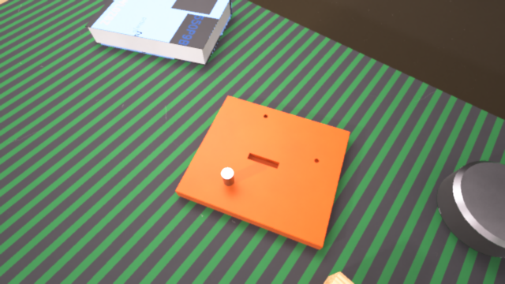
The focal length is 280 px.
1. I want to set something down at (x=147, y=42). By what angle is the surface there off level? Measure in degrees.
88 deg
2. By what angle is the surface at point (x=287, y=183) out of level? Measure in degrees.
0 deg
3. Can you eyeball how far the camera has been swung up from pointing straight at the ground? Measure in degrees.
31 deg
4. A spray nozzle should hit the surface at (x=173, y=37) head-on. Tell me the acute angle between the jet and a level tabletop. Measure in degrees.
90 deg
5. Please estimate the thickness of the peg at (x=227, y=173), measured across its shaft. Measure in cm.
1.1 centimetres
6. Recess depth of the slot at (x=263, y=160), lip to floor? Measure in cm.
0.7 centimetres
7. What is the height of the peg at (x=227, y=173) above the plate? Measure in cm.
1.8 centimetres
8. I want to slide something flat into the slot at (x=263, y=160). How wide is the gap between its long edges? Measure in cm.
0.8 centimetres
